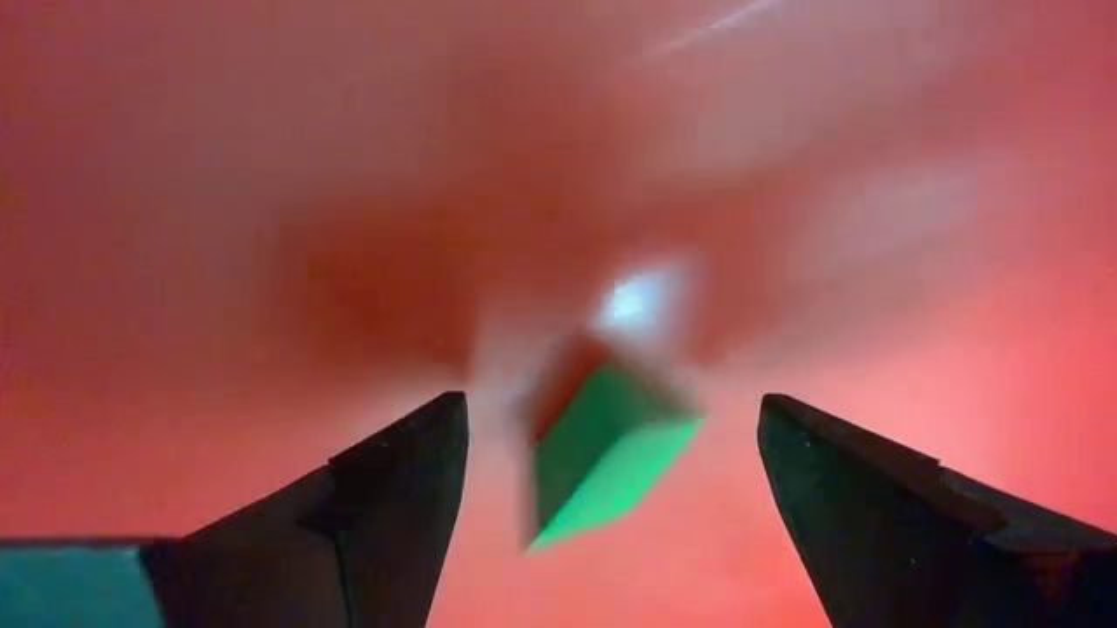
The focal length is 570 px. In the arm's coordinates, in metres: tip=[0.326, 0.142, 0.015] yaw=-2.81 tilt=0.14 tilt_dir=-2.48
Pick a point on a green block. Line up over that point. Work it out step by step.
Green block: pixel (596, 436)
Spot straight below the gripper: (603, 391)
Offset right in the picture ≈ -0.003 m
Offset up in the picture ≈ -0.009 m
Picture right, in the arm's axes = (cos(yaw), sin(yaw)) = (cos(-2.81), sin(-2.81)) = (-0.946, -0.326)
Picture up, in the arm's axes = (-sin(yaw), cos(yaw)) = (0.326, -0.946)
Move = offset right × picture right + offset up × picture up = -0.003 × (-0.946, -0.326) + (-0.009) × (0.326, -0.946) = (0.000, 0.009) m
New position = tip + move = (0.326, 0.142) + (0.000, 0.009) = (0.326, 0.151) m
Distance to move = √(0.000² + 0.009²) = 0.009 m
Lined up before the move (within 0.02 m)? 0.009 < 0.02, so yes
